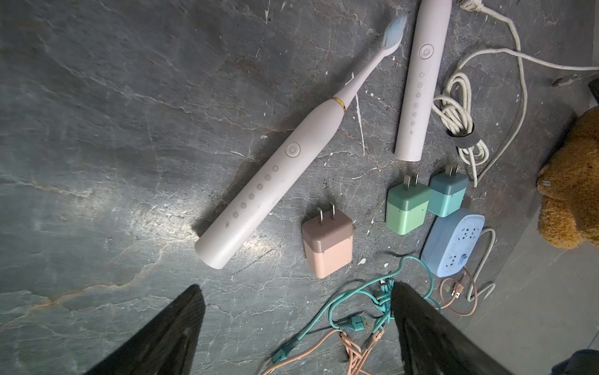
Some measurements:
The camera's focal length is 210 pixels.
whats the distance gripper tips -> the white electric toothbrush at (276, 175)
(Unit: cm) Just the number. 7.0
